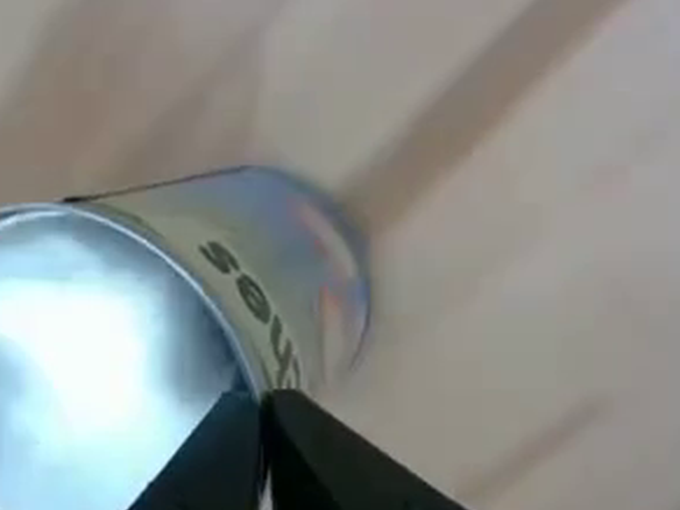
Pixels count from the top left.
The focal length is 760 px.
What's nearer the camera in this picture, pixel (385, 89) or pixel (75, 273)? Going with pixel (75, 273).
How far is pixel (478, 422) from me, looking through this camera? I'd say 20.8 centimeters.
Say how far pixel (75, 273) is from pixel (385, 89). ~10.7 centimeters
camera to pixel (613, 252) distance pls 19.8 centimeters.
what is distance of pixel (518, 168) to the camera That's 19.7 centimeters.
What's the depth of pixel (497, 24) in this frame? It's 19.2 centimeters away.
